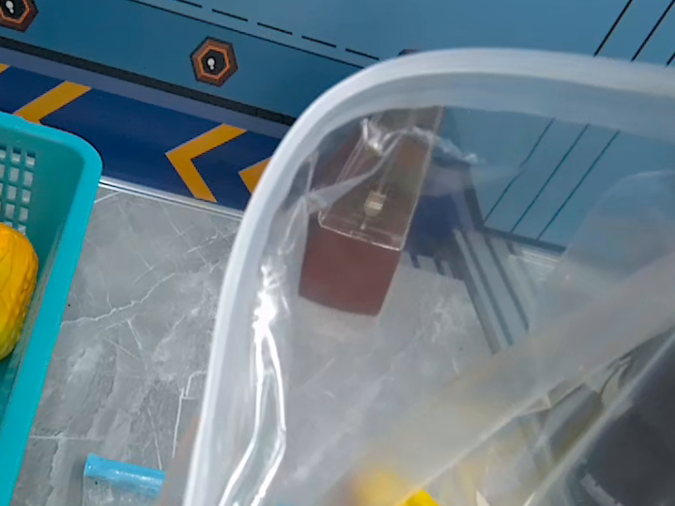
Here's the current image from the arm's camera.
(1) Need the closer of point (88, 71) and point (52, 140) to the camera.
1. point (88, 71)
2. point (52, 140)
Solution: 2. point (52, 140)
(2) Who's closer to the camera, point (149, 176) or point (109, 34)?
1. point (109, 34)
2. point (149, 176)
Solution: 1. point (109, 34)
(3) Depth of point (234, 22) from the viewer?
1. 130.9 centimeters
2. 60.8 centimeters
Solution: 2. 60.8 centimeters
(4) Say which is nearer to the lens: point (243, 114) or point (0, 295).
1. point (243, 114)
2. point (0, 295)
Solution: 2. point (0, 295)
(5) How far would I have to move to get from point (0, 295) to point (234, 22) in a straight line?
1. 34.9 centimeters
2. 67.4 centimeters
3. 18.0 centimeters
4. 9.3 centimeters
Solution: 1. 34.9 centimeters
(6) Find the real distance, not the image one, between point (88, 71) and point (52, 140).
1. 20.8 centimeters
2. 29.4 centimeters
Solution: 1. 20.8 centimeters
